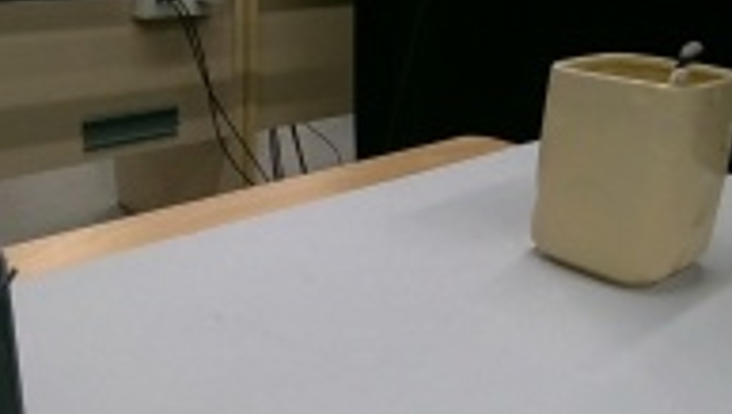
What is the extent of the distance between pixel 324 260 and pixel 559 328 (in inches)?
5.31

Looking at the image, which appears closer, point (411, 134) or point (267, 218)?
point (267, 218)

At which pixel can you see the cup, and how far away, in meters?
(635,169), 0.425 meters

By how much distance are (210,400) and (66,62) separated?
128.0 centimetres

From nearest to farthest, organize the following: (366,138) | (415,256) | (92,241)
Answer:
(415,256) → (92,241) → (366,138)

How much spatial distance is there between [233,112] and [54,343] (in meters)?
1.411

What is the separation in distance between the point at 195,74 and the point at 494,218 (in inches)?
48.13

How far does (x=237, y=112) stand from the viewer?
1745 millimetres

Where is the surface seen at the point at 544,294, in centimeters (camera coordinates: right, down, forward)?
(9.3, 4.6, 43.9)

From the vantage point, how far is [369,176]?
65.9 cm

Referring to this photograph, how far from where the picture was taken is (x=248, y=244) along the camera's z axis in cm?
48.3

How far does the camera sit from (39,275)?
0.428m

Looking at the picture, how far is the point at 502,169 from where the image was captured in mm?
651

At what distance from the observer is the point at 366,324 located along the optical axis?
395mm

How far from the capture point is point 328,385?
1.122 feet

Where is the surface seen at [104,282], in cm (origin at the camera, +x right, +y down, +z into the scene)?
(-13.7, 4.0, 42.2)

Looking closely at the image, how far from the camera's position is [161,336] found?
1.224 feet
